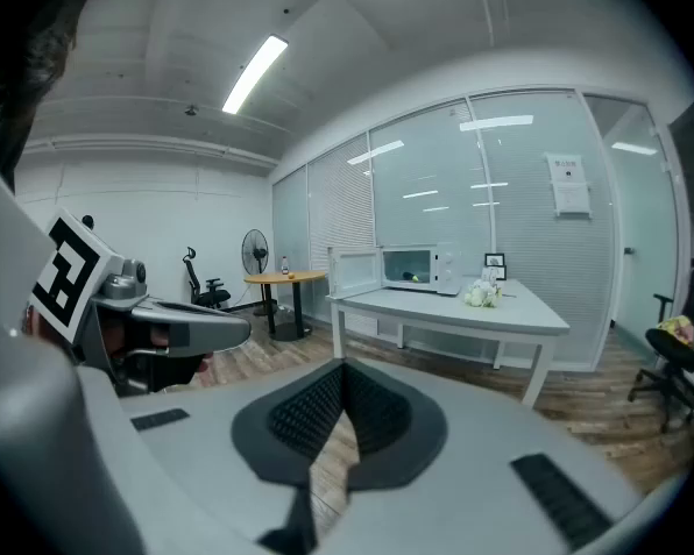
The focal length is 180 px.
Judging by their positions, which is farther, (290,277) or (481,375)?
(290,277)

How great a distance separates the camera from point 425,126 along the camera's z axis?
4.094 feet

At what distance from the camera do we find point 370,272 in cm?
97.9

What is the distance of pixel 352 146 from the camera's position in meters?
1.776

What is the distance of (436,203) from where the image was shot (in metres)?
1.357

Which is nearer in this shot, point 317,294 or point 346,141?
point 346,141

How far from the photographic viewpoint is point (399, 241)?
64.15 inches

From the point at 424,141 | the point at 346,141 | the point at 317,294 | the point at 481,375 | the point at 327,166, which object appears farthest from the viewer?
the point at 317,294

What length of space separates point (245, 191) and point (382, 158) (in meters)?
2.518

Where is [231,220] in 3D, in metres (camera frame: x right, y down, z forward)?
(-1.996, -0.977, 2.613)

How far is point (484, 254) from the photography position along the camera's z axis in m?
1.170

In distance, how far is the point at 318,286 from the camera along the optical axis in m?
2.441

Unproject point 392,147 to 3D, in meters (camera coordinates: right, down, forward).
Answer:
(0.467, -1.307, 1.489)

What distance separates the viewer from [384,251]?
3.311 ft

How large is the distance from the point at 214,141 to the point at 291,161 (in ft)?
4.551

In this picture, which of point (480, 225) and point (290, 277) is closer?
point (480, 225)

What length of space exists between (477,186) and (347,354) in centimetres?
188.3

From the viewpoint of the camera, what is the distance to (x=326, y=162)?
2.052m

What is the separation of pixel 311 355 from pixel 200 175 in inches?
129.58

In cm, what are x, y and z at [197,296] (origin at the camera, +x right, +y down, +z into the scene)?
(-212.5, 27.9, 204.5)

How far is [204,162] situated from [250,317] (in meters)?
2.805

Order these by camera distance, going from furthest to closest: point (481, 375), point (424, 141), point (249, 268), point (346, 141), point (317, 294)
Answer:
point (249, 268)
point (317, 294)
point (346, 141)
point (424, 141)
point (481, 375)

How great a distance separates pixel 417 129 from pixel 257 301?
347.7cm
